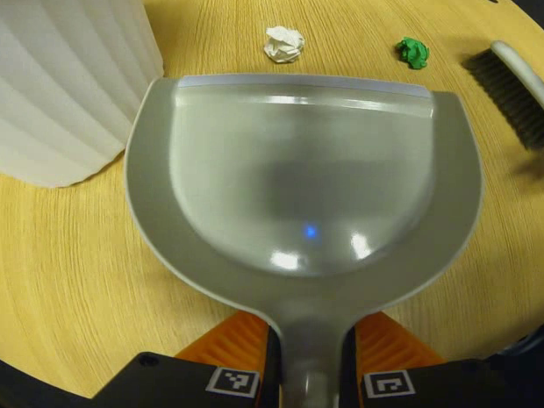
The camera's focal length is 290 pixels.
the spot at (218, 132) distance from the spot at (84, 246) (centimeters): 13.0
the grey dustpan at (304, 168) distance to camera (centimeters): 14.7
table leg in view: NO
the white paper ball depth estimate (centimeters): 16.9
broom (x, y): (522, 98)
